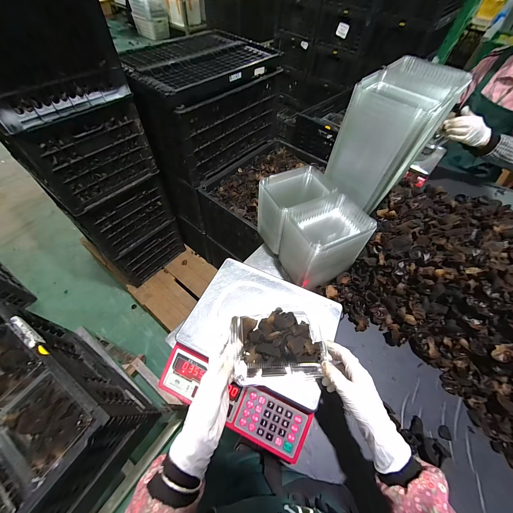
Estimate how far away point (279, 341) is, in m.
0.402
